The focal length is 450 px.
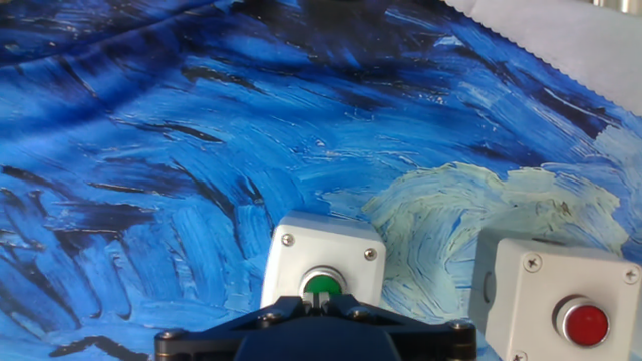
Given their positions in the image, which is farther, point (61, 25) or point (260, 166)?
point (260, 166)

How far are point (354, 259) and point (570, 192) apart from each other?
0.19 m

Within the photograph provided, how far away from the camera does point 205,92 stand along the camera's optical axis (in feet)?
1.14

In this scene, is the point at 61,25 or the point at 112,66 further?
the point at 112,66

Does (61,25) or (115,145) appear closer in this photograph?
(61,25)

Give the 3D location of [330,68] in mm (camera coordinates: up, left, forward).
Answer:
(82, -5, 345)

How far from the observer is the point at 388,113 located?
1.138 feet

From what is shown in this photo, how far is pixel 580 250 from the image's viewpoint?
29.4cm

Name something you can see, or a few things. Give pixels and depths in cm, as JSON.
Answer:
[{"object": "red-button box", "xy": [562, 300], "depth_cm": 27.1}, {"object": "small green button", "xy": [323, 284], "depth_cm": 27.5}]

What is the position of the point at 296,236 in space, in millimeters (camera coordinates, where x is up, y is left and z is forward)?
(-37, 17, 283)

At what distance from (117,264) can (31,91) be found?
5.85 inches

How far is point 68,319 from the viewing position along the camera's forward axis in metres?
0.36

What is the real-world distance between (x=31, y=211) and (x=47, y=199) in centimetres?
1.6

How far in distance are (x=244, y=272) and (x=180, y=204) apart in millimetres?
73

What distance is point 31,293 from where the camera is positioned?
0.36 m

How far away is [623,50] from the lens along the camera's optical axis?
33.3cm

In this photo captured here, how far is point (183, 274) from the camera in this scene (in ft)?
1.18

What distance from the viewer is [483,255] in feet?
1.10
